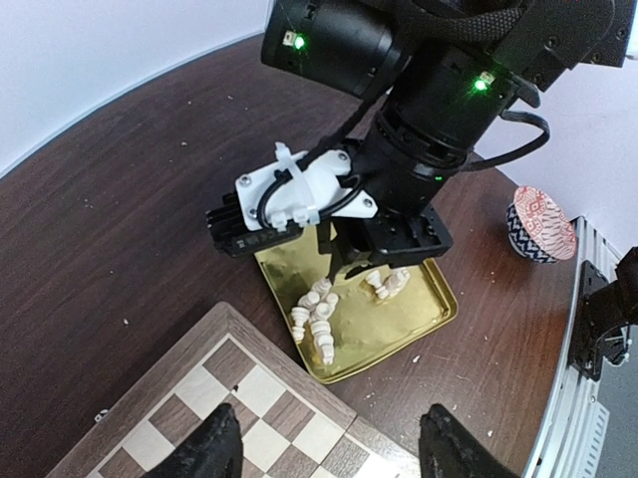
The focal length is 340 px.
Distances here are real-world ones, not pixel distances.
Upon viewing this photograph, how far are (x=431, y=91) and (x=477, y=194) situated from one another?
350mm

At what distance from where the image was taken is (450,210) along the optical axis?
0.42 metres

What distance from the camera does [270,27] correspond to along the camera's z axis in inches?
4.77

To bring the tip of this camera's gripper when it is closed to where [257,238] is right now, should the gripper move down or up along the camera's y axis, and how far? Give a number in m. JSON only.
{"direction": "up", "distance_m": 0.059}

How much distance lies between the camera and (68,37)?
0.28m

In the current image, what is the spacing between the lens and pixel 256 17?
1.808 ft

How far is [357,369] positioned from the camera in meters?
0.28

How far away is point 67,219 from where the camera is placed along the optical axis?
28.7 centimetres

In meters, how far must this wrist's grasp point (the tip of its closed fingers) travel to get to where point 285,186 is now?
0.13

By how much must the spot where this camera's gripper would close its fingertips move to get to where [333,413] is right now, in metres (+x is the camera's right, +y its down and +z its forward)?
(0.003, 0.075, 0.147)

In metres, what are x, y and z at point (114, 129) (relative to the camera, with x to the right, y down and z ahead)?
(-0.281, -0.156, 0.361)

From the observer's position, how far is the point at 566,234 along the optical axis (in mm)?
390

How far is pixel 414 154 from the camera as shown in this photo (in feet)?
0.55

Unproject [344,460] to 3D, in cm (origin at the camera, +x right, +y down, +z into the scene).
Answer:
(1.2, 16.2, 22.3)

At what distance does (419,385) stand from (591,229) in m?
0.50

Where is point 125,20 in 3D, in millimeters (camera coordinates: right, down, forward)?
(-286, -322, 338)

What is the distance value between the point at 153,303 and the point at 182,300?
0.03m

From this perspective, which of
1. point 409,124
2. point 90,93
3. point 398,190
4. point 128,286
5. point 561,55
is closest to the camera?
point 561,55

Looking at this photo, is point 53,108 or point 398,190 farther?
point 53,108

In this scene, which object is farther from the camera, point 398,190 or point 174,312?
point 174,312

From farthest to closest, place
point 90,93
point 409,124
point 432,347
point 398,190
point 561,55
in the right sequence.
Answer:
1. point 90,93
2. point 432,347
3. point 398,190
4. point 409,124
5. point 561,55

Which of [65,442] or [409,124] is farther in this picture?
[65,442]

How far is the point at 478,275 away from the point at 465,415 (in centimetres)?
16.9

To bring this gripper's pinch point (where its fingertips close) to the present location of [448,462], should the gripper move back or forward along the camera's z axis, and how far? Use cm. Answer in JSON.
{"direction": "back", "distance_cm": 2.5}

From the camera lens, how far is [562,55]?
93mm

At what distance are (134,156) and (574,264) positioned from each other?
0.65m

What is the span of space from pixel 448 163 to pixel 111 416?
284 millimetres
